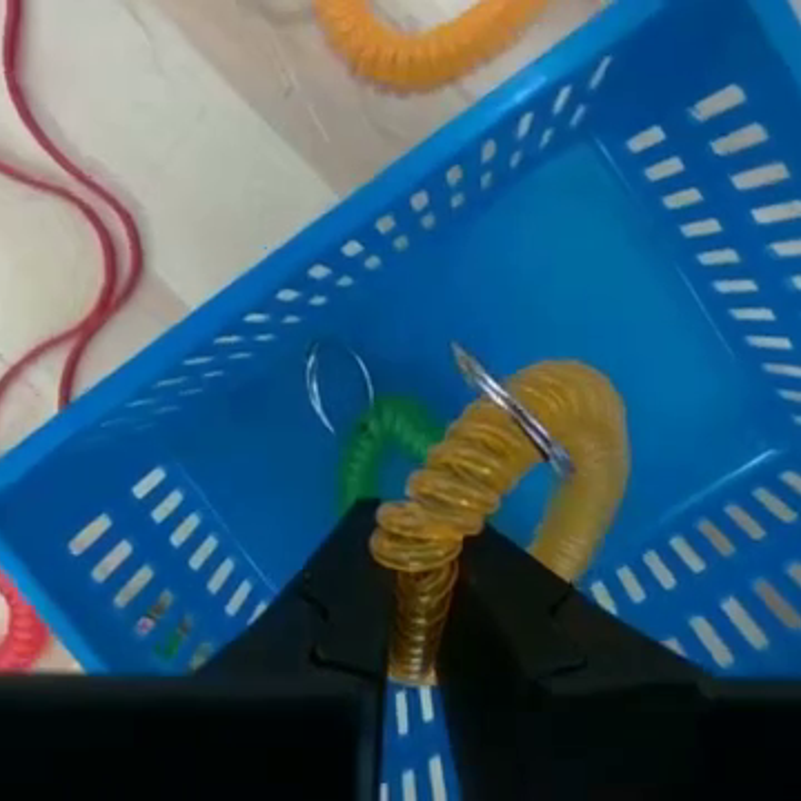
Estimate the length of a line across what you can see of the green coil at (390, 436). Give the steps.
Physical size ≈ 2.7 cm
Opposite edges: (341, 485), (422, 405)
Apparent size = √((422 - 341)² + (485 - 405)²) = 114 px
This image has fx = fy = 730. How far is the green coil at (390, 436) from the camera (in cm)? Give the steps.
Depth = focal length · physical size / apparent size = 730 · 2.7 / 114 = 17.3 cm
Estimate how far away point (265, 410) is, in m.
0.177
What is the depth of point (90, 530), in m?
0.152
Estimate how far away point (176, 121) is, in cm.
16.6
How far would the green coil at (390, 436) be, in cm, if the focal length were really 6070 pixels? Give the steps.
Depth = focal length · physical size / apparent size = 6070 · 2.7 / 114 = 143.8 cm
